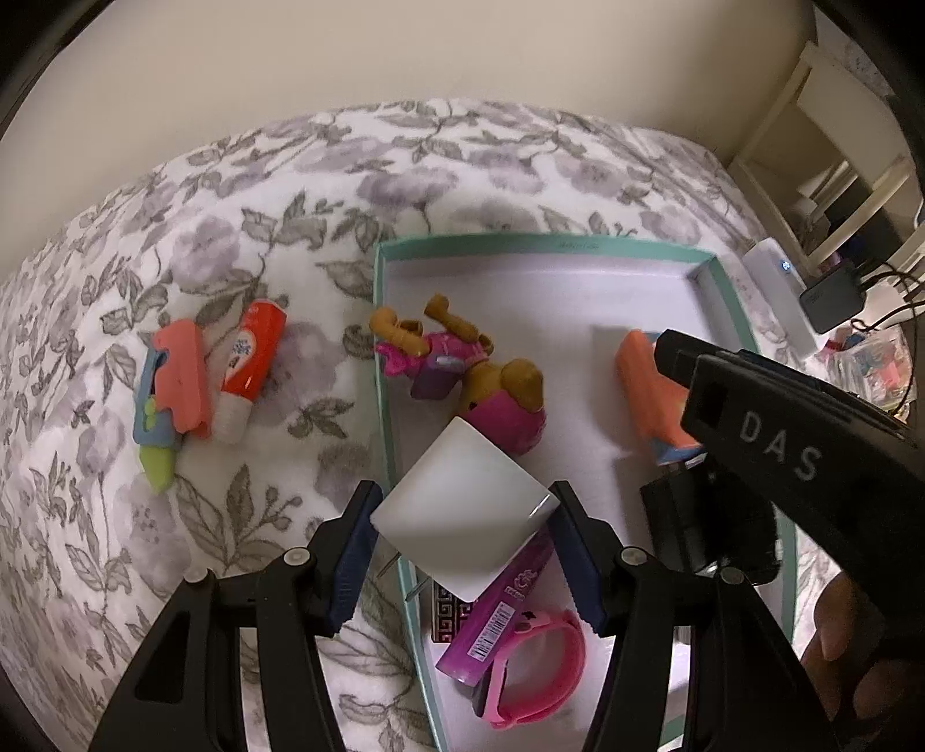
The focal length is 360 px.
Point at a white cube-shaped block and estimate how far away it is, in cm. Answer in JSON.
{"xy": [463, 515], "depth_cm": 9.4}
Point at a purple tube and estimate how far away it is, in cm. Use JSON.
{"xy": [503, 614], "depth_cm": 12.5}
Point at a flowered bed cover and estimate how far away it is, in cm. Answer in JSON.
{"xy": [232, 232], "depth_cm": 19.7}
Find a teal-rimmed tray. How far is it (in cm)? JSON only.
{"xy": [385, 371], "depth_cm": 14.1}
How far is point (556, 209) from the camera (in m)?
0.22
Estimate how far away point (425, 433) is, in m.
0.17
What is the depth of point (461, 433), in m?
0.10
